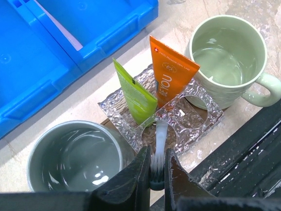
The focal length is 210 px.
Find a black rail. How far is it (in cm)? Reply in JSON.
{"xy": [273, 141], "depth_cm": 33.4}
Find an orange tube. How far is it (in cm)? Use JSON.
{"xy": [169, 70], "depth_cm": 18.6}
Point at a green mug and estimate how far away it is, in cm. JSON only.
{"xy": [229, 54], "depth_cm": 31.1}
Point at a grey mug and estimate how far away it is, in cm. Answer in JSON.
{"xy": [75, 155], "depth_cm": 27.1}
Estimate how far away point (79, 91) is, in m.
0.333
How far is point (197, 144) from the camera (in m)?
0.328
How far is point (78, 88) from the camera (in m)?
0.334
